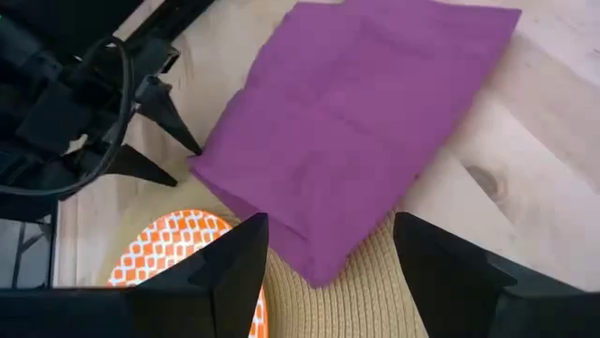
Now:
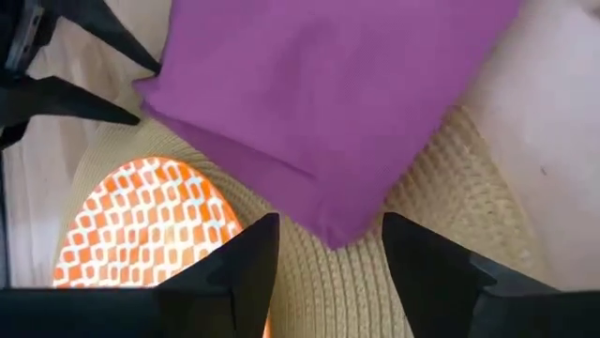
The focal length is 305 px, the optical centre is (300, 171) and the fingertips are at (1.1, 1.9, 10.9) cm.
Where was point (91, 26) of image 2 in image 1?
[163, 123]
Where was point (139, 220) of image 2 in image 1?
[178, 253]
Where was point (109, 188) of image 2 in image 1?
[159, 226]
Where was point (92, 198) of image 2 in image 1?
[145, 232]
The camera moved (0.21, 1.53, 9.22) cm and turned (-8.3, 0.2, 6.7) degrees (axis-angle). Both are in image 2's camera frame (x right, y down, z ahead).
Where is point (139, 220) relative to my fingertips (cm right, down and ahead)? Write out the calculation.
In image 1: (178, 253)
Lens distortion: small
Without the rotation = (178, 253) rotated by (8.3, -0.2, -6.7) degrees = (188, 220)
Disparity in x = 188 - 139 = 49 px
Pixels from centre = 188 - 300 = -112 px
Depth = (focal length * move right - pixels from centre * move ahead) / disparity = (305 * 0.21 - (-112) * 9.22) / 49 = (64.05 - (-1032.64)) / 49 = 1096.69 / 49 = 22.4 cm
Right of the camera ~ -12.0 cm
Down from the camera ~ 3.6 cm
Offset = (right, down, depth) - fingertips = (-12.0, 3.6, 22.4) - (1.1, 1.9, 10.9) = (-13.1, 1.7, 11.5) cm
Between the fingers? no
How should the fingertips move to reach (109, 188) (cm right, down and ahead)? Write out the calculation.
In image 1: (159, 226)
Lens distortion: small
Without the rotation = (159, 226) rotated by (8.3, -0.2, -6.7) degrees = (165, 197)
Disparity in x = 165 - 109 = 56 px
Pixels from centre = 165 - 300 = -135 px
Depth = (focal length * move right - pixels from centre * move ahead) / disparity = (305 * 0.21 - (-135) * 9.22) / 56 = (64.05 - (-1244.7)) / 56 = 1308.75 / 56 = 23.4 cm
Right of the camera ~ -14.8 cm
Down from the camera ~ 1.3 cm
Offset = (right, down, depth) - fingertips = (-14.8, 1.3, 23.4) - (1.1, 1.9, 10.9) = (-15.9, -0.6, 12.5) cm
Between the fingers? no
